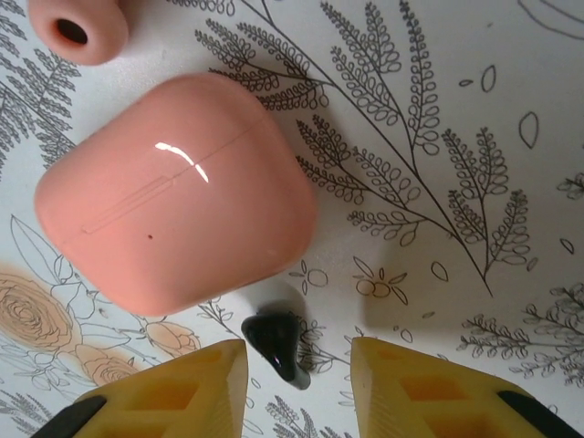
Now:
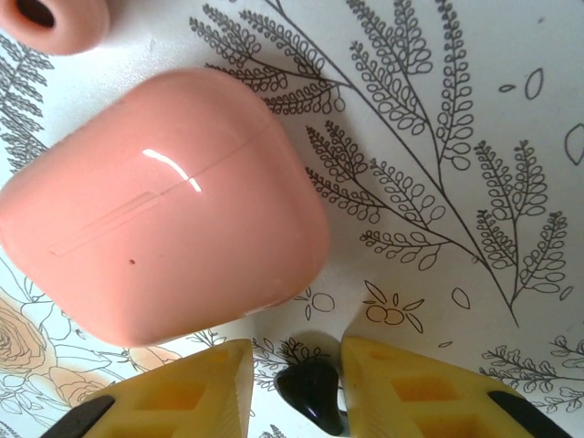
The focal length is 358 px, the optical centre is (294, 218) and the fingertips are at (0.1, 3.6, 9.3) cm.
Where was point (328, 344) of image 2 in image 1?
[324, 317]
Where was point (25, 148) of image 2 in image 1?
[56, 145]
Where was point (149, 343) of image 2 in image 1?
[167, 311]
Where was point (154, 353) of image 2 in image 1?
[168, 329]
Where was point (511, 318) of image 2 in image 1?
[485, 288]
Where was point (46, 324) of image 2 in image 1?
[72, 304]
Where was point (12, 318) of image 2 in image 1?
[43, 299]
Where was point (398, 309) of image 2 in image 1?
[384, 283]
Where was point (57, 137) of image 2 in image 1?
[84, 135]
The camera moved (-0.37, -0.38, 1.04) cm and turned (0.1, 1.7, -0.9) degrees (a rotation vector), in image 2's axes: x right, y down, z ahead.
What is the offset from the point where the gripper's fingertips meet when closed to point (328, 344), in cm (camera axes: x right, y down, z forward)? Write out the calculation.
Match in image 1: (324, 317)
Lens distortion: small
With the camera's turn undone = (324, 317) rotated by (-0.1, -1.7, 0.9) degrees = (312, 318)
Parallax in y = 318 − 344 = -26 px
Pixels from centre = 318 − 218 = 100 px
Depth = (focal length × move down − pixels from centre × move ahead) ÷ parallax = (358 × (-0.38) − 100 × 1.04) ÷ (-26) = (-136.04 − 104) ÷ (-26) = -240.04 ÷ (-26) = 9.2 cm
Right of the camera = (x − centre x) × depth ÷ focal length = (328 − 294) × 9.2 ÷ 358 = 0.9 cm
Down from the camera = (y − centre y) × depth ÷ focal length = (344 − 218) × 9.2 ÷ 358 = 3.2 cm
Offset = (right, down, depth) − fingertips = (0.9, 3.2, 9.2) − (0.1, 3.6, 9.3) = (0.8, -0.4, -0.1) cm
Between the fingers? yes
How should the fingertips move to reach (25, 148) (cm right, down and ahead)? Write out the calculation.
Match in image 1: (56, 145)
Lens distortion: small
With the camera's turn undone = (56, 145) rotated by (-0.1, -1.7, 0.9) degrees = (42, 140)
Parallax in x = 42 − 25 = 17 px
Pixels from centre = 42 − 294 = -252 px
Depth = (focal length × move right − pixels from centre × move ahead) ÷ parallax = (358 × (-0.37) − (-252) × 1.04) ÷ 17 = (-132.46 − (-262.08)) ÷ 17 = 129.62 ÷ 17 = 7.6 cm
Right of the camera ≈ -5.9 cm
Down from the camera ≈ -1.5 cm
Offset = (right, down, depth) − fingertips = (-5.9, -1.5, 7.6) − (0.1, 3.6, 9.3) = (-6.0, -5.1, -1.7) cm
Between the fingers? no
